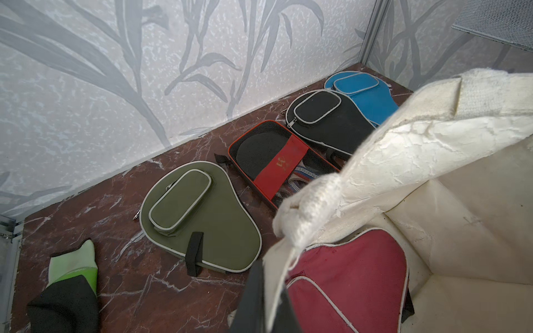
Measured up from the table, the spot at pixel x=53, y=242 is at 0.000 m.
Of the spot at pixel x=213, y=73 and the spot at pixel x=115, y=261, the spot at pixel x=115, y=261 is lower.
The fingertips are 0.280 m off the table.
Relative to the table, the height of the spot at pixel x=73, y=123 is 0.133 m.
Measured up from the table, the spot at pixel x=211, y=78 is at 0.121 m.
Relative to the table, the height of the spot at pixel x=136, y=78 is 0.177 m.
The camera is 0.386 m above the table.
